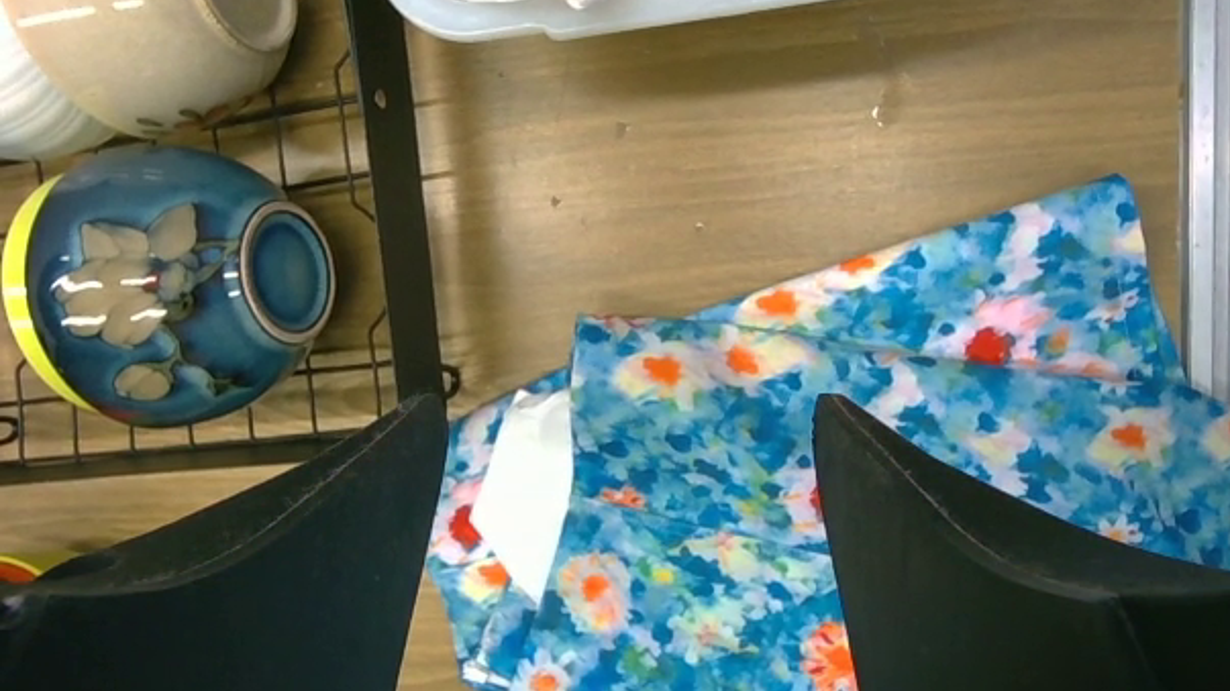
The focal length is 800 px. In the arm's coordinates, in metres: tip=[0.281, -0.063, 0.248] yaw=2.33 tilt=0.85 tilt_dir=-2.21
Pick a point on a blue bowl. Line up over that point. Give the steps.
Blue bowl: at (170, 288)
Going straight down, the gripper lands at: (735, 330)
Offset right in the image ≈ -0.199 m
Offset up in the image ≈ 0.023 m
Image right, in the arm's axes = (cos(yaw), sin(yaw)) = (cos(2.33), sin(2.33)) = (-0.688, 0.725)
Image up, in the arm's axes = (-sin(yaw), cos(yaw)) = (-0.725, -0.688)
Move = offset right · image right + offset up · image up = -0.199 · (-0.688, 0.725) + 0.023 · (-0.725, -0.688) = (0.120, -0.160) m
Target = tip + move = (0.281, -0.063) + (0.120, -0.160) = (0.401, -0.223) m
Length of the move = √(0.120² + (-0.160)²) = 0.200 m
Already lined up (within 0.02 m)? 0.200 ≥ 0.02, so no
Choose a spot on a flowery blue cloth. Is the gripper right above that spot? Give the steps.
Flowery blue cloth: at (1004, 339)
Going straight down, the gripper lands at: (735, 330)
Offset right in the image ≈ 0.119 m
Offset up in the image ≈ -0.004 m
Image right, in the arm's axes = (cos(yaw), sin(yaw)) = (cos(2.33), sin(2.33)) = (-0.688, 0.725)
Image up, in the arm's axes = (-sin(yaw), cos(yaw)) = (-0.725, -0.688)
Move = offset right · image right + offset up · image up = 0.119 · (-0.688, 0.725) + (-0.004) · (-0.725, -0.688) = (-0.079, 0.089) m
Target = tip + move = (0.281, -0.063) + (-0.079, 0.089) = (0.202, 0.026) m
Length of the move = √((-0.079)² + 0.089²) = 0.119 m
Lined up (within 0.02 m)? 0.119 ≥ 0.02, so no
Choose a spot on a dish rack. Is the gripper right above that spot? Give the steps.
Dish rack: at (66, 445)
Going straight down, the gripper lands at: (735, 330)
Offset right in the image ≈ -0.370 m
Offset up in the image ≈ -0.064 m
Image right, in the arm's axes = (cos(yaw), sin(yaw)) = (cos(2.33), sin(2.33)) = (-0.688, 0.725)
Image up, in the arm's axes = (-sin(yaw), cos(yaw)) = (-0.725, -0.688)
Move = offset right · image right + offset up · image up = -0.370 · (-0.688, 0.725) + (-0.064) · (-0.725, -0.688) = (0.301, -0.224) m
Target = tip + move = (0.281, -0.063) + (0.301, -0.224) = (0.582, -0.287) m
Length of the move = √(0.301² + (-0.224)²) = 0.375 m
Lined up (within 0.02 m)? 0.375 ≥ 0.02, so no
